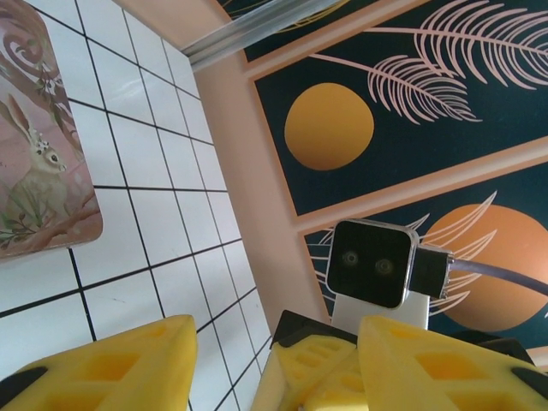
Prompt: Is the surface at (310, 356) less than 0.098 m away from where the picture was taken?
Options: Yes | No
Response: No

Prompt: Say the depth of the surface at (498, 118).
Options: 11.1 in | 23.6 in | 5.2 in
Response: 23.6 in

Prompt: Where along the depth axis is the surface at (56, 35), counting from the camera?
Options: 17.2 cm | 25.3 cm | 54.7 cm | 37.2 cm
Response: 37.2 cm

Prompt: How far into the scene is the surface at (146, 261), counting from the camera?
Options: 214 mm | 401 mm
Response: 401 mm

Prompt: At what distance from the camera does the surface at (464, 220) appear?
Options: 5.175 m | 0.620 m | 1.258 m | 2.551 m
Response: 0.620 m

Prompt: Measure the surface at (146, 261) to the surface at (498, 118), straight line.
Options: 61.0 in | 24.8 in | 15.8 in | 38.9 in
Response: 24.8 in

